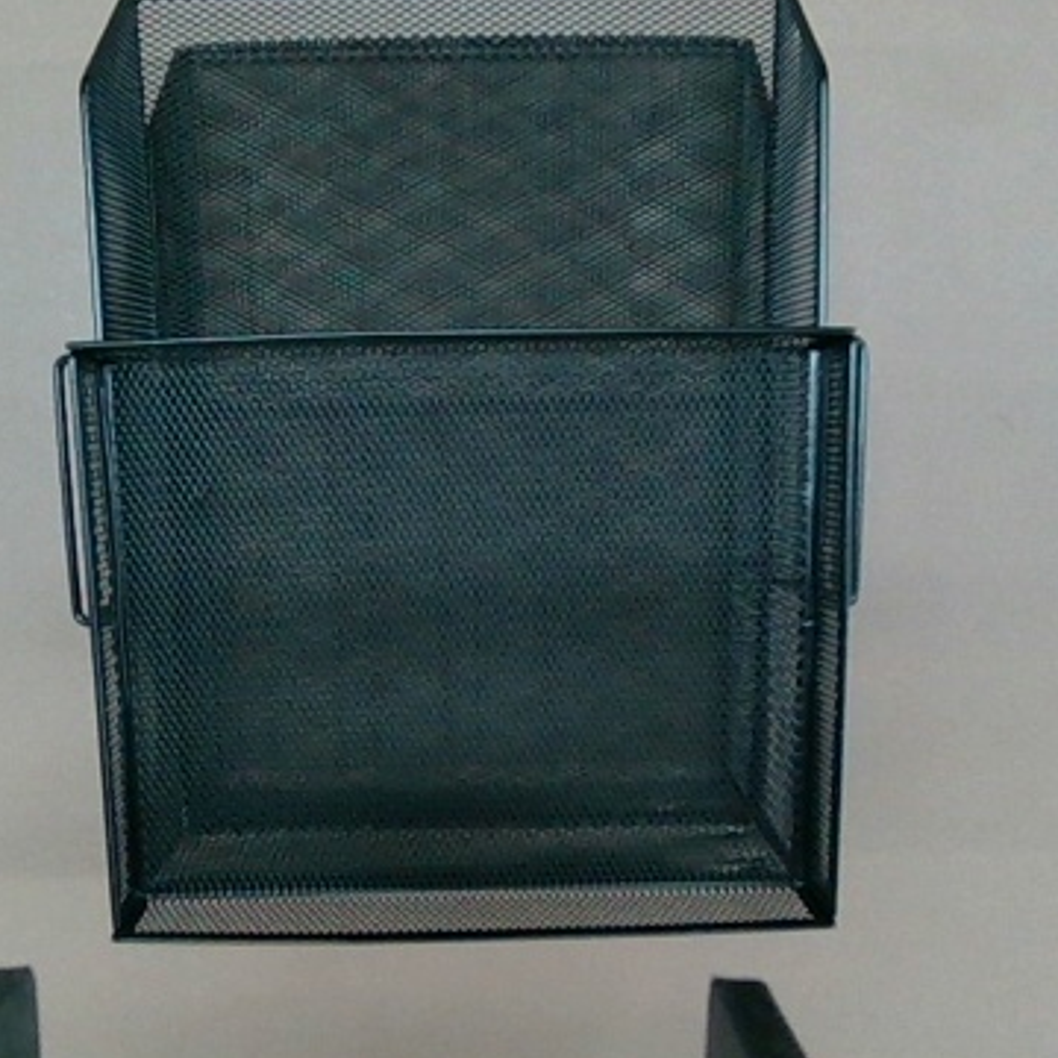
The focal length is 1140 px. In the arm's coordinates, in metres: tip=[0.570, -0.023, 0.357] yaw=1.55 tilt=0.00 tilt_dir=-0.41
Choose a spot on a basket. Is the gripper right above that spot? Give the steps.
Basket: pixel (459, 521)
Going straight down, the gripper lands at: (427, 623)
Offset right in the picture ≈ 0.015 m
Offset up in the picture ≈ 0.046 m
Picture right, in the arm's axes = (cos(yaw), sin(yaw)) = (cos(1.55), sin(1.55)) = (0.021, 1.000)
Picture up, in the arm's axes = (-sin(yaw), cos(yaw)) = (-1.000, 0.021)
Move = offset right × picture right + offset up × picture up = 0.015 × (0.021, 1.000) + 0.046 × (-1.000, 0.021) = (-0.046, 0.016) m
New position = tip + move = (0.570, -0.023) + (-0.046, 0.016) = (0.524, -0.007) m
Length of the move = √((-0.046)² + 0.016²) = 0.049 m
Lined up (within 0.02 m)? 0.049 ≥ 0.02, so no
